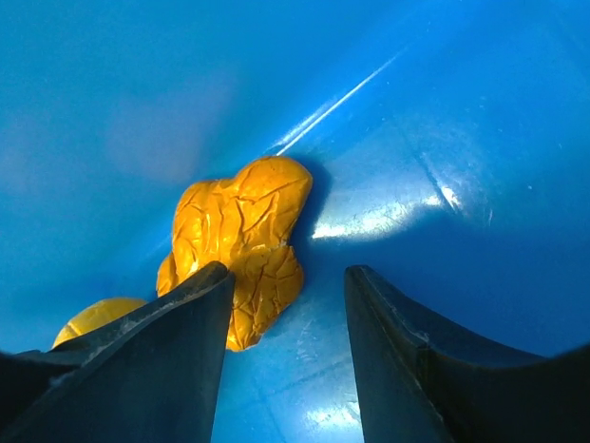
Depth of the surface at (84,319) from the viewer? I need it in centimetres.
16.3 cm
Determine whether the surface at (588,55) is positioned at a distance of less than 5.5 cm from the camera. (Y/N)
N
Given the surface at (104,152) and the surface at (68,266), return the one farther from the camera.
the surface at (68,266)
What's the camera's distance to the surface at (398,408)? I need it in centimetres.
8.1 cm
How much is the distance from the surface at (398,408) to the surface at (588,55)? I need it in centimetres.
11.1 cm
How far back from the lens is the surface at (569,327)? I need it in centimetres.
12.1 cm
